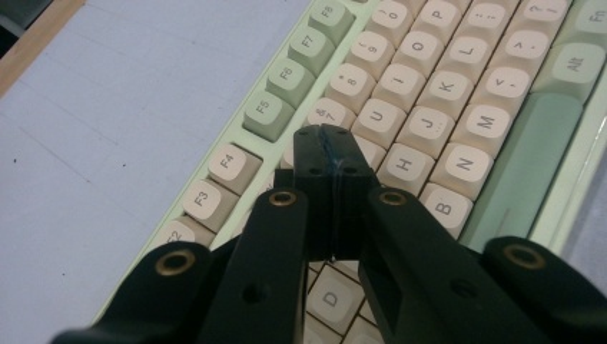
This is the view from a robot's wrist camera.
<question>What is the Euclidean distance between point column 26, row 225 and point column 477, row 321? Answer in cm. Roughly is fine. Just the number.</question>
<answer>26</answer>
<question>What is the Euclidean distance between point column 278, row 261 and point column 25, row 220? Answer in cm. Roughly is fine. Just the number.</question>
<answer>24</answer>
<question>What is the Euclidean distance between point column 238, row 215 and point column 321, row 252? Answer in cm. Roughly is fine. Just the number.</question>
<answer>5</answer>
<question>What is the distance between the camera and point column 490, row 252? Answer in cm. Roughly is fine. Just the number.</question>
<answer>6</answer>
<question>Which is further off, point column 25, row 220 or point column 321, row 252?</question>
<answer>point column 25, row 220</answer>
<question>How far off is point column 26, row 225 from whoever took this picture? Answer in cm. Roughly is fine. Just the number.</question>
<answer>20</answer>
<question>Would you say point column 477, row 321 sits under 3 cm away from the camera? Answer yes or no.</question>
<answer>no</answer>
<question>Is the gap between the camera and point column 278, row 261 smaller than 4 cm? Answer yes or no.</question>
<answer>no</answer>
